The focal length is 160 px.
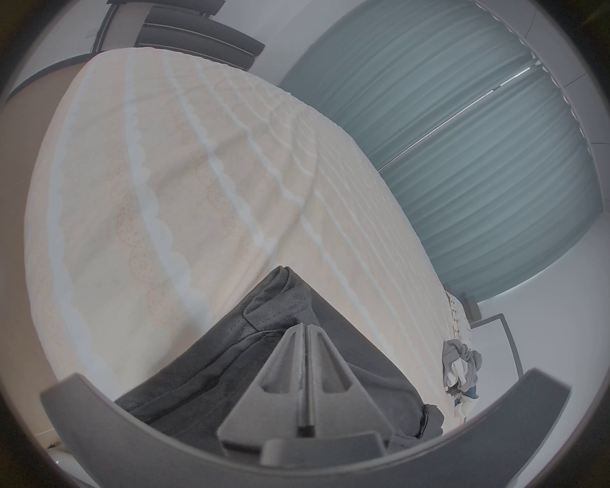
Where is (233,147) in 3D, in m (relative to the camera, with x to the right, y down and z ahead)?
(-0.089, -0.122, 0.180)

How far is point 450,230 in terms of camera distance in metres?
1.19

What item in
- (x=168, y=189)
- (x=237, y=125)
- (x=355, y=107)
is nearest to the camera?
(x=168, y=189)

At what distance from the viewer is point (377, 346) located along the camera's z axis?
0.20m

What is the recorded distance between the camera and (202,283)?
0.10m

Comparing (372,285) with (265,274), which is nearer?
(265,274)

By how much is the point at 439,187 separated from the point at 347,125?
1.03 meters

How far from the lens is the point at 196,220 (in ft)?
0.38

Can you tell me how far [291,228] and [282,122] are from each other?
0.30 m

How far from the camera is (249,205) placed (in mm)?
160

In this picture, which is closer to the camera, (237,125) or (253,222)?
(253,222)

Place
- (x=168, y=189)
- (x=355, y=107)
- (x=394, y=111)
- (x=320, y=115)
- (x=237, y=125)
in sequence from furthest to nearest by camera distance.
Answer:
1. (x=355, y=107)
2. (x=394, y=111)
3. (x=320, y=115)
4. (x=237, y=125)
5. (x=168, y=189)

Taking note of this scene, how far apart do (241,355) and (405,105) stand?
6.034 ft

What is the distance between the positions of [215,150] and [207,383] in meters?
0.21

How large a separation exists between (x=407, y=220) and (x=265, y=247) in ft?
3.76

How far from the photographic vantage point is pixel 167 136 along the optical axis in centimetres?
11.9

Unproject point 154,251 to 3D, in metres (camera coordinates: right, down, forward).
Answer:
(-0.100, 0.005, 0.087)

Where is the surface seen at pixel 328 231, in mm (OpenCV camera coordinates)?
(35, -19, 239)

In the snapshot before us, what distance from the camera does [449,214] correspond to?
1.16m

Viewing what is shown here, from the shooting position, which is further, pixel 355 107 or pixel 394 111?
pixel 355 107

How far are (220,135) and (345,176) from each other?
0.34 metres

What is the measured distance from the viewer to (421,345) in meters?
0.31

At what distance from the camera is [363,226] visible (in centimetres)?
34.5
